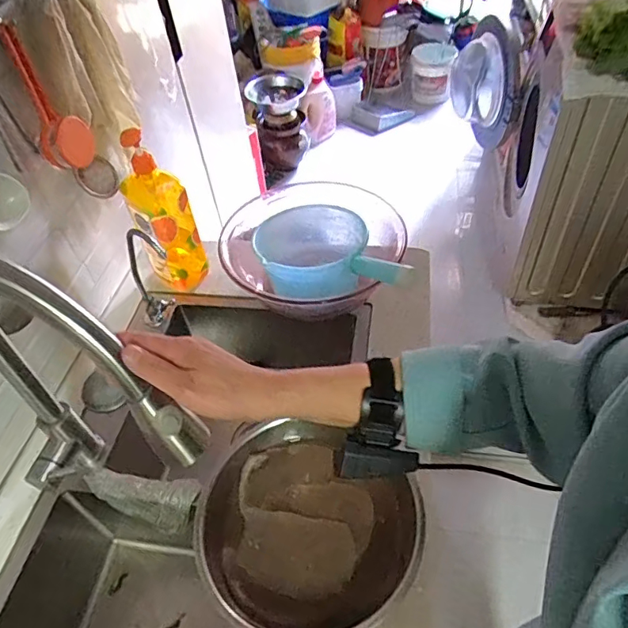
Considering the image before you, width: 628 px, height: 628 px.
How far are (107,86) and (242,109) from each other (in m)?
0.95

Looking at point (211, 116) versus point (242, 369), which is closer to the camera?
point (242, 369)

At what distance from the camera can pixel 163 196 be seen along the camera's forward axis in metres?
0.85

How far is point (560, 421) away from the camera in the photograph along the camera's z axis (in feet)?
1.20

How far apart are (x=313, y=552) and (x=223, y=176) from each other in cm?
157.8

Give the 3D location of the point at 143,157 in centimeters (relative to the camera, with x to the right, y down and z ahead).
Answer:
(-25.2, -23.2, 74.1)

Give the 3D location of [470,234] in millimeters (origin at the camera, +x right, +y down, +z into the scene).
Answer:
(533, -274, 1712)

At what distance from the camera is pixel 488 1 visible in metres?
1.21

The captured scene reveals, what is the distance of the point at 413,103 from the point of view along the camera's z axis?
162.9cm

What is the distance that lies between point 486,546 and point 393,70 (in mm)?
1393

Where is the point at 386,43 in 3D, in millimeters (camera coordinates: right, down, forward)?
(215, -797, 1479)

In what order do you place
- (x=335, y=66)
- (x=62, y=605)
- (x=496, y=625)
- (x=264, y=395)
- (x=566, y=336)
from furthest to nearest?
(x=335, y=66), (x=566, y=336), (x=496, y=625), (x=62, y=605), (x=264, y=395)

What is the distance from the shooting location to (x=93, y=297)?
0.87 metres

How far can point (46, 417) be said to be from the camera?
2.072 feet

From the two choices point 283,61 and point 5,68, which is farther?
point 283,61

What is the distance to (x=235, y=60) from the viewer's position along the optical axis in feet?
4.99

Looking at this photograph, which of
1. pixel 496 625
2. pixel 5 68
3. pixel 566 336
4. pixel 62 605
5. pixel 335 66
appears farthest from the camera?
pixel 335 66

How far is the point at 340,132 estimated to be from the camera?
1.76 m

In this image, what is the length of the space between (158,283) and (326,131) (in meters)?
1.08

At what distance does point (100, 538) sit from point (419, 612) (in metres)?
0.52

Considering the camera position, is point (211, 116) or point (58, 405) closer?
point (58, 405)

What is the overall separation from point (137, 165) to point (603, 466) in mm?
710

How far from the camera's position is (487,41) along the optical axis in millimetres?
1106
